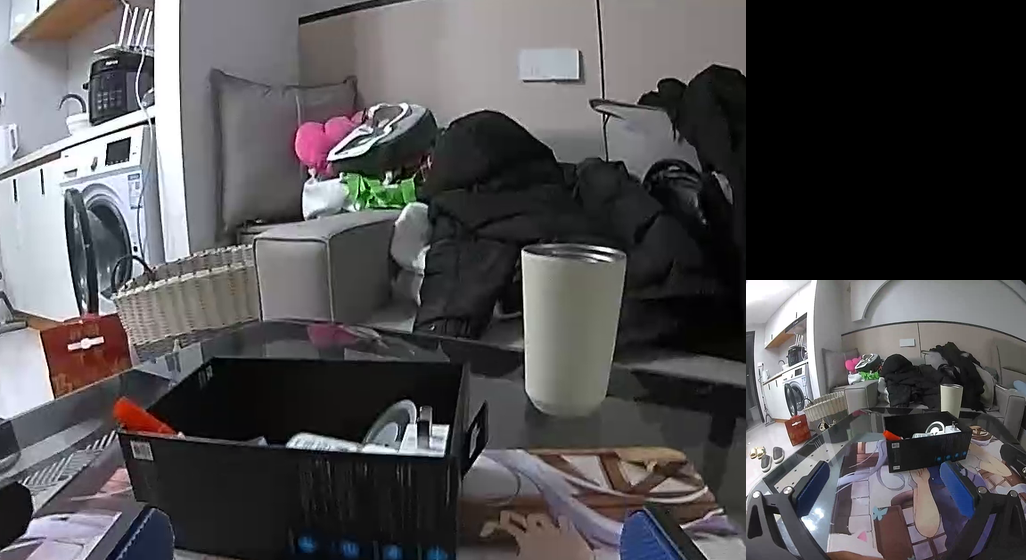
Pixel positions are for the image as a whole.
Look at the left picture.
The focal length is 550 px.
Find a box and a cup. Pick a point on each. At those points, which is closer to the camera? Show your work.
Box: pixel (301, 498), depth ≈ 25.4 cm
Cup: pixel (570, 329), depth ≈ 40.5 cm
Compare the depths: 25.4 < 40.5
Closer to the camera: box
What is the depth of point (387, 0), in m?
1.506
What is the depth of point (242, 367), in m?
0.363
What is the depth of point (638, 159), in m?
1.003
